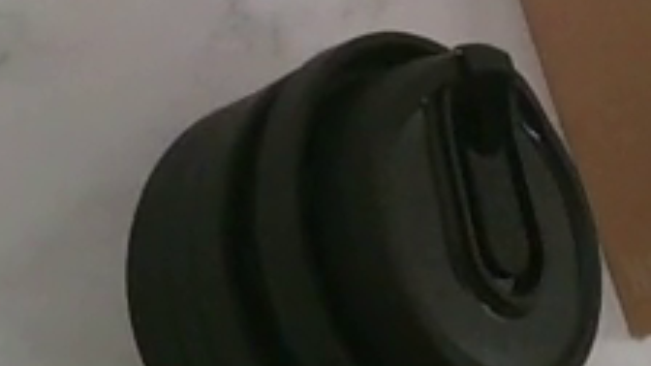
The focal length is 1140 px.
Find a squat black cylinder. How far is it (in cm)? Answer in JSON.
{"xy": [367, 262], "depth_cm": 20.0}
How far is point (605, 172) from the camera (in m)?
0.327
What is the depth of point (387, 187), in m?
0.203
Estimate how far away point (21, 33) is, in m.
0.238
